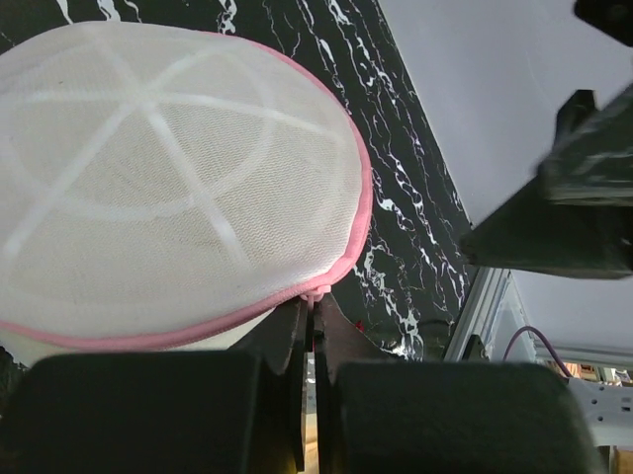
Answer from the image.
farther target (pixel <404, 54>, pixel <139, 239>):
Pixel <404, 54>
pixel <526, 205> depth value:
177 millimetres
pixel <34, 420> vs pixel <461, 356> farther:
Pixel <461, 356>
